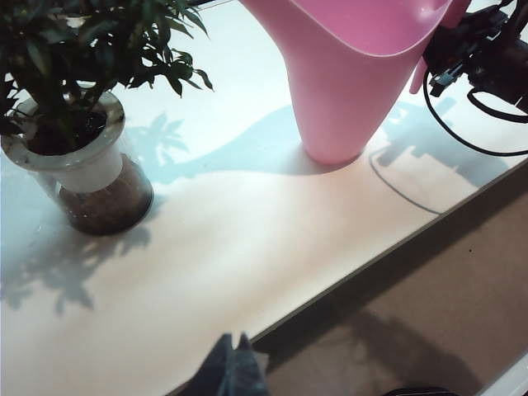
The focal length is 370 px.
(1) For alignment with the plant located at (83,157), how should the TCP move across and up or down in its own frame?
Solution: Aligning the claw with the plant located at (83,157) in the end effector's frame takes 16.0 centimetres to the left and 5.1 centimetres down.
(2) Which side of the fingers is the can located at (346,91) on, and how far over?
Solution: For the can located at (346,91): 8.2 centimetres to the right.
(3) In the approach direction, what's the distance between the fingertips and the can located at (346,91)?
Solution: Approximately 31.8 centimetres.
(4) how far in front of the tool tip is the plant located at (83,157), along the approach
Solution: Around 24.5 centimetres forward.
